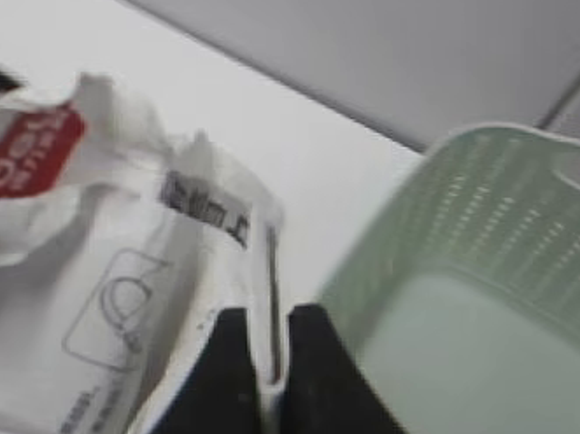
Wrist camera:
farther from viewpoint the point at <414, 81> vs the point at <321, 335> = the point at <414, 81>
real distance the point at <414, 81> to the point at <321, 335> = 27 cm
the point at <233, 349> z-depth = 10 cm
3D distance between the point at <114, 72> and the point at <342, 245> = 13 cm
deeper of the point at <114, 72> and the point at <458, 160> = the point at <114, 72>
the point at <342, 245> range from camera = 37 cm
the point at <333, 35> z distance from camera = 36 cm
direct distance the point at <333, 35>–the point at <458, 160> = 9 cm
